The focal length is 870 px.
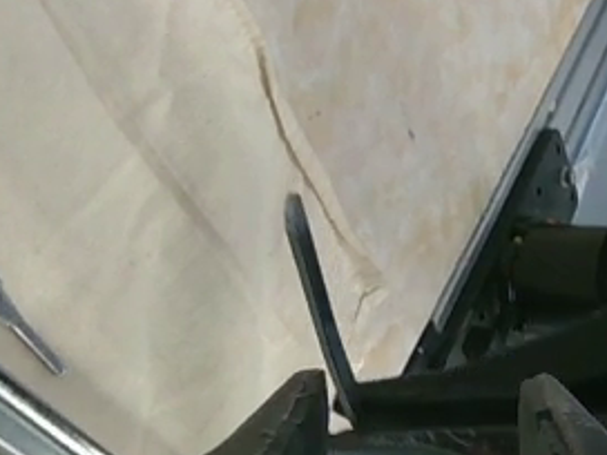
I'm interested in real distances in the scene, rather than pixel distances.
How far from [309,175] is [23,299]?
12.9 centimetres

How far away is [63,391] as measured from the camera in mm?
264

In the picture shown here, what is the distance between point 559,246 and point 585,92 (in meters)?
0.180

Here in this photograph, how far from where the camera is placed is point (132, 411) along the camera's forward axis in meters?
0.285

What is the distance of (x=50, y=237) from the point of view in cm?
25.8

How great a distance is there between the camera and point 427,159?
0.436 metres

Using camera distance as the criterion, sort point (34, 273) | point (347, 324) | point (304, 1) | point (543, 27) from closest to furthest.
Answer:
point (34, 273) < point (304, 1) < point (347, 324) < point (543, 27)

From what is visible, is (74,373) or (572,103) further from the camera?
(572,103)

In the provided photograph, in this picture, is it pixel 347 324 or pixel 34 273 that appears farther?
pixel 347 324

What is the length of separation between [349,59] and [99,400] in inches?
7.18

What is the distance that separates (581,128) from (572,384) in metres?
0.447

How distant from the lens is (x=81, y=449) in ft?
0.718

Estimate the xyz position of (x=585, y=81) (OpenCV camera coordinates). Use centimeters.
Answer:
(20.1, -10.5, 60.8)

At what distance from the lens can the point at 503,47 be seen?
499mm

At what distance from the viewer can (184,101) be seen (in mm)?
294

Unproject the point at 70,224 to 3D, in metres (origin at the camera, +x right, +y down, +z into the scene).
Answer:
(-0.067, -0.001, 0.264)

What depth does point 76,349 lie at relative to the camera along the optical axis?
26.7 cm

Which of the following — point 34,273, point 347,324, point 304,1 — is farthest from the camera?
point 347,324

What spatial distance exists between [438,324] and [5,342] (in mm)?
255

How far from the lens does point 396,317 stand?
42.2cm

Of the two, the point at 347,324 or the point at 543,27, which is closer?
the point at 347,324

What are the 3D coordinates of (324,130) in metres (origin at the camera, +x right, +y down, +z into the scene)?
(0.010, -0.040, 0.366)

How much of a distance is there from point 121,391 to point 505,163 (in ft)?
0.997
